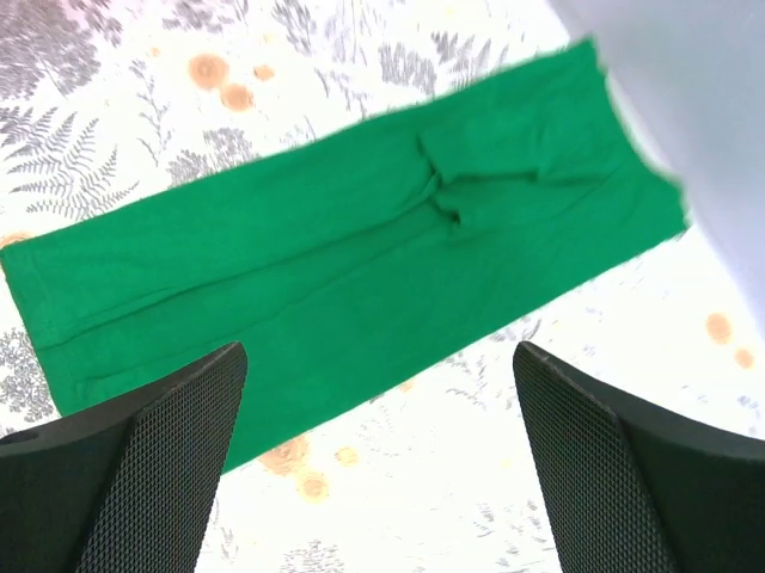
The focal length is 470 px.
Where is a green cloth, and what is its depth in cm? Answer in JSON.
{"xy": [362, 253], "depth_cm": 44.3}
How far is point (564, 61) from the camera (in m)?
0.50
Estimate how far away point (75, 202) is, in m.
0.42
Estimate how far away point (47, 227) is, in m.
0.41
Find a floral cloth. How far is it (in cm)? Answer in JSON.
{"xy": [134, 98], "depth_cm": 44.0}
